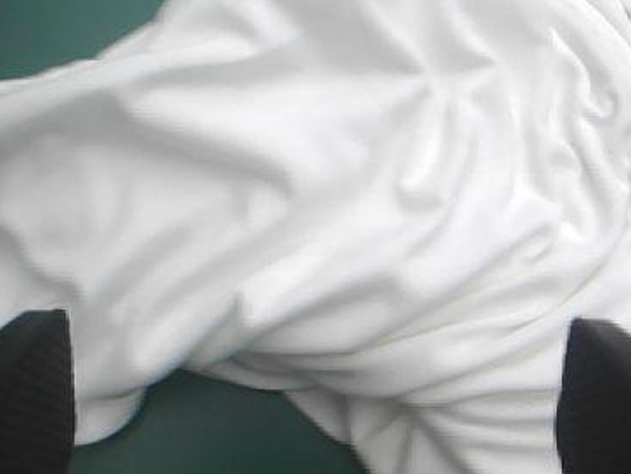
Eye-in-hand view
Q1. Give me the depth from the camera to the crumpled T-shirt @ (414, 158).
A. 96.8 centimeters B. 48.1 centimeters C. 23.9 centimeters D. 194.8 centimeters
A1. C.

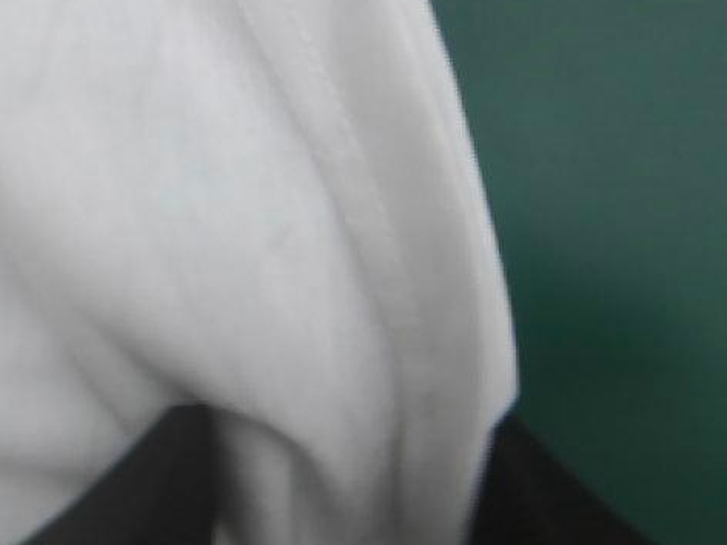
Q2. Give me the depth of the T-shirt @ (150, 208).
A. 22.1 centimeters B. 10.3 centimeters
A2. B.

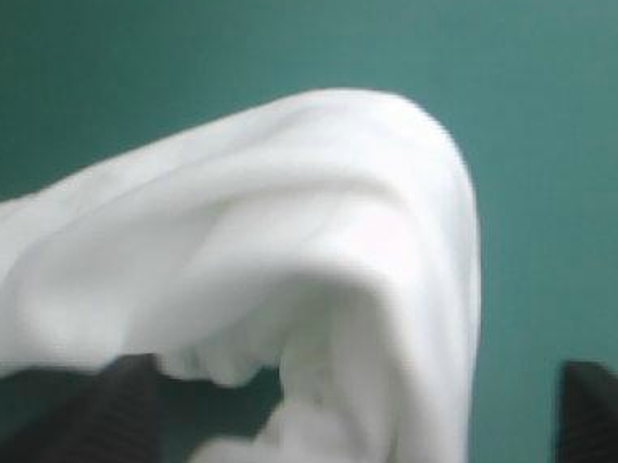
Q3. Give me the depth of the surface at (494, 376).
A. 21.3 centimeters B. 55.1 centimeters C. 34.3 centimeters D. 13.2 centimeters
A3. A.

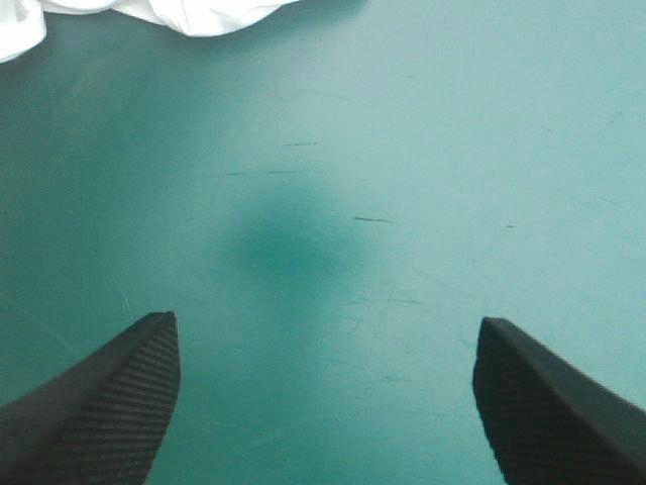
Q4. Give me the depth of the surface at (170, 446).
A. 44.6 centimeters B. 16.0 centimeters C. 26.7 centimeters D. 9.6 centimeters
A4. C.

